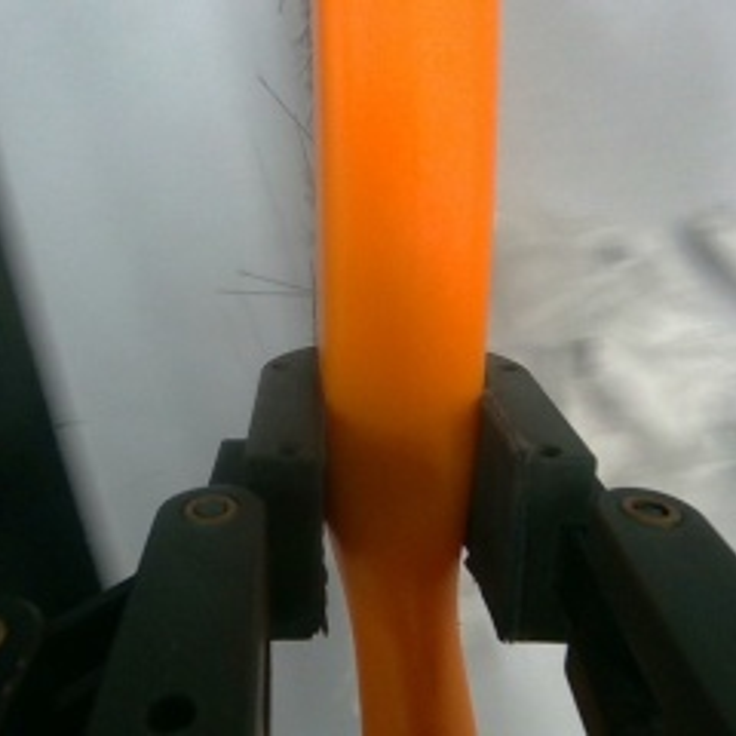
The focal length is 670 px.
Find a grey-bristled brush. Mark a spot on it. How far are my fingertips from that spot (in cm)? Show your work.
Where the fingertips would meet: pixel (382, 406), depth ≈ 11.2 cm
Grey-bristled brush: pixel (406, 308), depth ≈ 8.4 cm
Forward = object depth − fingertip depth = 8.4 − 11.2 = -2.8 cm
Right of the fingertips ≈ 0.1 cm
Down from the fingertips ≈ -1.4 cm
Total distance = √(forward² + right² + down²) = √((-2.8)² + 0.1² + (-1.4)²) = 3.1 cm
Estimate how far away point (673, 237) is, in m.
0.152
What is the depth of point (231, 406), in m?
0.166
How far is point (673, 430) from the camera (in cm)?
14.9
